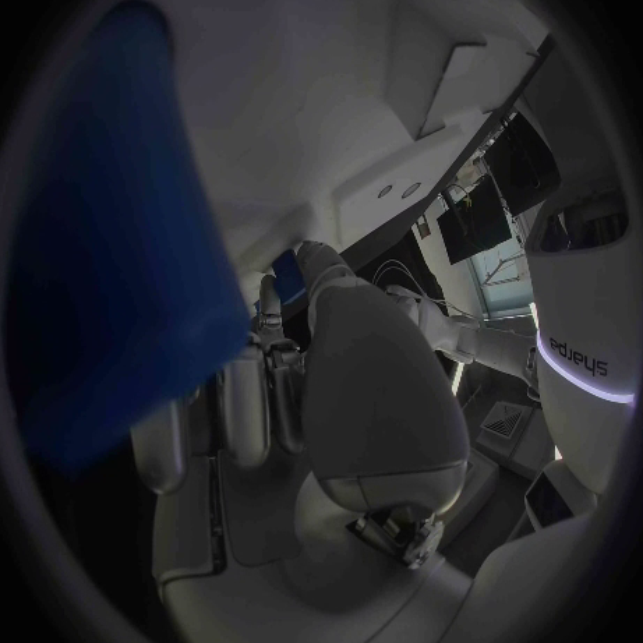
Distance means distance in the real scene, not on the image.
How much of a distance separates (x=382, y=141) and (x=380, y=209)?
91 mm

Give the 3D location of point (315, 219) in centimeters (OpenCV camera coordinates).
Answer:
(-0.3, -5.6, 12.1)

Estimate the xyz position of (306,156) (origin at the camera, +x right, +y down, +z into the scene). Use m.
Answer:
(-0.006, -0.055, 0.067)

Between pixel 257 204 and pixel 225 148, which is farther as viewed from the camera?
pixel 257 204

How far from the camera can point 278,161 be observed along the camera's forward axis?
0.06 meters

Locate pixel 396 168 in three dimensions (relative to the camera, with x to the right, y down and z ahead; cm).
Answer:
(5.1, -8.1, 10.3)

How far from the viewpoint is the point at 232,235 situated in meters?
0.08

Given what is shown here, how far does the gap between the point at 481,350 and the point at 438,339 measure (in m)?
0.17

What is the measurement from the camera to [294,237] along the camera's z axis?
0.390 feet

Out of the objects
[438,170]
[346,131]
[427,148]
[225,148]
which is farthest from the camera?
[438,170]

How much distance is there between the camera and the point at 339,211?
0.12 meters

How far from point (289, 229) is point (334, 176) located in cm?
3.6

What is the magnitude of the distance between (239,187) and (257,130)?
22 millimetres

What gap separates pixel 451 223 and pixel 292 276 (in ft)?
5.04

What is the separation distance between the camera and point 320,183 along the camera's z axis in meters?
0.09

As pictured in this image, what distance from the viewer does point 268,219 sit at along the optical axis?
0.09 m

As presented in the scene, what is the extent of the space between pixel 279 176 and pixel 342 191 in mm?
51

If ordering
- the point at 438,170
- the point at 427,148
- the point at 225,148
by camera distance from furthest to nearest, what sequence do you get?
the point at 438,170, the point at 427,148, the point at 225,148

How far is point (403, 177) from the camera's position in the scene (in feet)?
0.40

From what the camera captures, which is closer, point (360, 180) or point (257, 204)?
point (257, 204)

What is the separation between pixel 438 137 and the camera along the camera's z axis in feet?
0.30

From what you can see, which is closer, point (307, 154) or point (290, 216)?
point (307, 154)

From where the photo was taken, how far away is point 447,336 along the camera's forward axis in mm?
457
